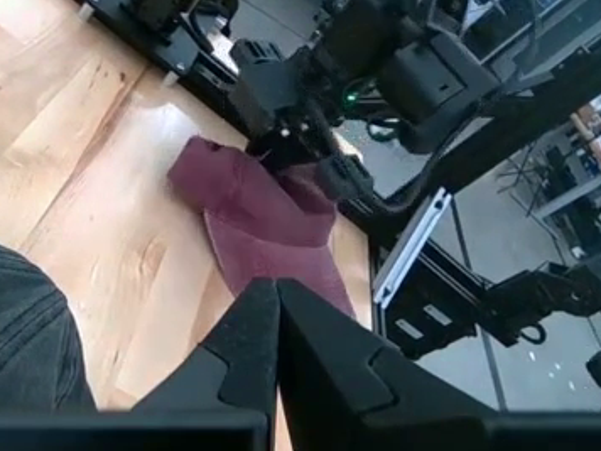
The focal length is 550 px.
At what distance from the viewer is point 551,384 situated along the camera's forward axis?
335.8 centimetres

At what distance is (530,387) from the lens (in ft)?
10.248

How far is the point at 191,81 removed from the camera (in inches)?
23.10

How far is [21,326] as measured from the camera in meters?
0.214

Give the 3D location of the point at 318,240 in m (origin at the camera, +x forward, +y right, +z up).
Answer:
(0.501, 0.014, -0.013)

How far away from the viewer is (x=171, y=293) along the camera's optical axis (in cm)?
40.5

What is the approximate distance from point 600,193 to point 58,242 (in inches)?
224.79

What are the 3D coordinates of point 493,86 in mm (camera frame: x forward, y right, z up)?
(429, 143, 104)

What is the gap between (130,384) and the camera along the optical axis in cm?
33.6

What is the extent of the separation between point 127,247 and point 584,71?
0.459 metres

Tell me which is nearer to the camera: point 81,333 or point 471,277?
point 81,333

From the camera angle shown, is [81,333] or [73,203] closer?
[81,333]

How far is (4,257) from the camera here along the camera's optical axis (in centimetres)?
22.9

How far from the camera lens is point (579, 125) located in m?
5.397

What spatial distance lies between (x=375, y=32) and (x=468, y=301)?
1.489ft

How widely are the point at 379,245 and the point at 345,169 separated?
0.818 ft

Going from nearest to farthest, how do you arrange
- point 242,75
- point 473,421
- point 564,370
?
point 473,421 < point 242,75 < point 564,370

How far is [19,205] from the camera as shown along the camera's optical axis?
348 mm

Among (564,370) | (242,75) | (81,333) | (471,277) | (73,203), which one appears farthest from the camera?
(564,370)

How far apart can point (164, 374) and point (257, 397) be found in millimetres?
321

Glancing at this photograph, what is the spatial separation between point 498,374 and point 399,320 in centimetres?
240.3

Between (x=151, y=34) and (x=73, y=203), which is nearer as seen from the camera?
(x=73, y=203)

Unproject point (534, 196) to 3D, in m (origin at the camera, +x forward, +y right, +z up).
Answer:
(5.522, 2.194, 0.279)
